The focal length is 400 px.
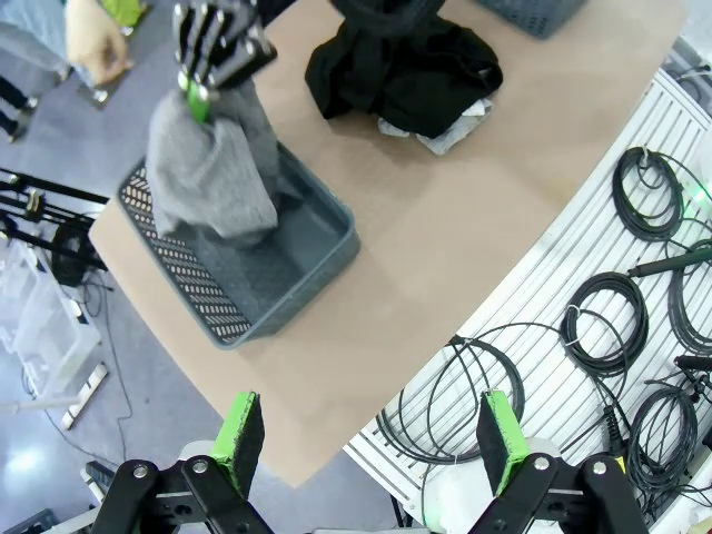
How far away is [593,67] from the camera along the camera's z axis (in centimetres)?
53.5

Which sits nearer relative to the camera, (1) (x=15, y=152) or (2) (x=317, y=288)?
(2) (x=317, y=288)

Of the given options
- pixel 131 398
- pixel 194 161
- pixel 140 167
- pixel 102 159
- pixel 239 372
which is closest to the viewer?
pixel 194 161

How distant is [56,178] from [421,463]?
2322mm

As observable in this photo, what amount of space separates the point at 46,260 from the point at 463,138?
7.096 feet

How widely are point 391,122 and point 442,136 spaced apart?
0.077 meters

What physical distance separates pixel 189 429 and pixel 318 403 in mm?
1225

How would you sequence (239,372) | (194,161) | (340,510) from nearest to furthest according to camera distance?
(194,161) → (239,372) → (340,510)

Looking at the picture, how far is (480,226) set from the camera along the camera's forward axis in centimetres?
54.0

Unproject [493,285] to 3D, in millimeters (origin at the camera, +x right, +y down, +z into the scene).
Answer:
(188, 27, 526)

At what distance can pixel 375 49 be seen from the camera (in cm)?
48.7

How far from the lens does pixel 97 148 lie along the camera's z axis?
1771 millimetres

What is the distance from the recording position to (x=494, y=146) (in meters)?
0.550

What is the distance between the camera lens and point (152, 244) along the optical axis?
0.498 metres

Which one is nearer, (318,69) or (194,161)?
(194,161)

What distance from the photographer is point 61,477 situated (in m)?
1.566

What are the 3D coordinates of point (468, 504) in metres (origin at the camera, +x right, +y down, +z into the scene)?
(0.192, 0.403, 0.577)

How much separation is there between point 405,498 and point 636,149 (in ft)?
2.579

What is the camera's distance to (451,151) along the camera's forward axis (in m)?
0.560

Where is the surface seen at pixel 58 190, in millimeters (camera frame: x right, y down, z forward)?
(-1135, -284, 1229)

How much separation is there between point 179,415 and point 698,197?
6.069 ft

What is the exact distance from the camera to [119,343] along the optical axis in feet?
5.205
